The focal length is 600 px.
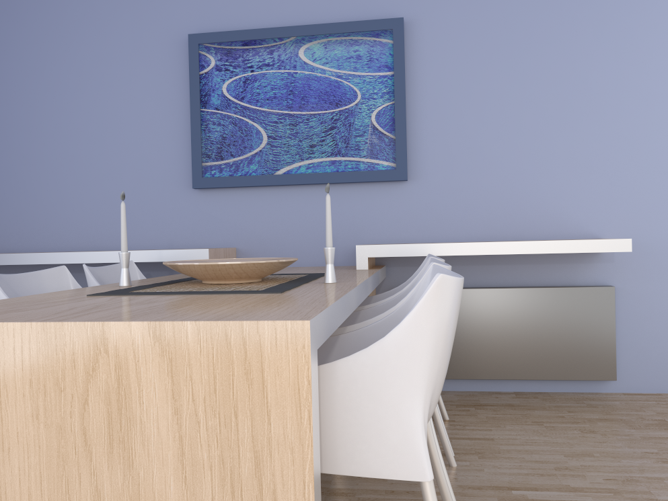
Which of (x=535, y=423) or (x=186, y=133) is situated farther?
(x=186, y=133)

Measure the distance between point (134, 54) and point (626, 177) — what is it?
9.59 feet

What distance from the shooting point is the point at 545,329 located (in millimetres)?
3214

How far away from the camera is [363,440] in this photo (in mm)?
1244

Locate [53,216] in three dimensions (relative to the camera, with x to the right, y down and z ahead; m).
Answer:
(-1.74, -0.21, 3.71)

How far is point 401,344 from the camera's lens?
123cm

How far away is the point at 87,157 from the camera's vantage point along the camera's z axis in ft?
12.0

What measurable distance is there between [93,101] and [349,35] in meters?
1.62

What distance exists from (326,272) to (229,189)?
165 centimetres

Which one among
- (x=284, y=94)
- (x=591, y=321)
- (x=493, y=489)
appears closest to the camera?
(x=493, y=489)

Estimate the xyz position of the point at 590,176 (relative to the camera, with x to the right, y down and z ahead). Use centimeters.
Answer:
(140, -40, 324)

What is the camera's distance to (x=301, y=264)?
3484 mm

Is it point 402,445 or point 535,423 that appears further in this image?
point 535,423

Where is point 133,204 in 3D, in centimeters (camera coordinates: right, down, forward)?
(-122, -28, 363)

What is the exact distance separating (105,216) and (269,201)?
3.40ft

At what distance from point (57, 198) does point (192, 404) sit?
118 inches

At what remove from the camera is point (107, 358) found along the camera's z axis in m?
1.16

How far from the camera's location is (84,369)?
117 cm

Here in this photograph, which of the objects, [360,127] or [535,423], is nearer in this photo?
[535,423]

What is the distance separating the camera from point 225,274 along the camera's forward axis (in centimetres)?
205

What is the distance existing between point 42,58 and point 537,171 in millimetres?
3050

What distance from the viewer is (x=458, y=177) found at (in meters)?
3.34

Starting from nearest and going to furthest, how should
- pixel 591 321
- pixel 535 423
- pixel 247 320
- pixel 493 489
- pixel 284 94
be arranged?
pixel 247 320, pixel 493 489, pixel 535 423, pixel 591 321, pixel 284 94
